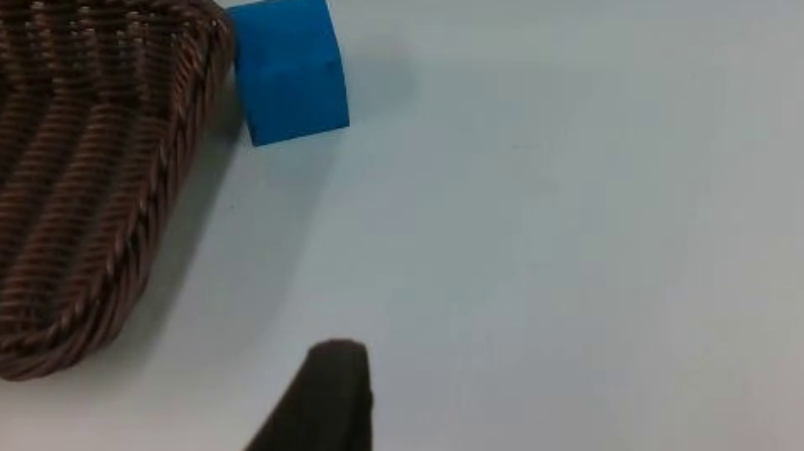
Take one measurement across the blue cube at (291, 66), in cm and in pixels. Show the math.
Real size ~ 4.7 cm
Edge pixels: (236, 78), (339, 57)
Size in pixels = sqrt((339 - 236)**2 + (78 - 57)**2) = 105 px
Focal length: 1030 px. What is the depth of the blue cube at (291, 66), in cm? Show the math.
Depth = focal length * real size / size in pixels = 1030 * 4.7 / 105 = 46.1 cm
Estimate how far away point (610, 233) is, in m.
0.46
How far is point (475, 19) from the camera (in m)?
0.55
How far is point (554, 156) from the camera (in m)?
0.49
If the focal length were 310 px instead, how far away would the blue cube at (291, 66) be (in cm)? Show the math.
Depth = focal length * real size / size in pixels = 310 * 4.7 / 105 = 13.9 cm
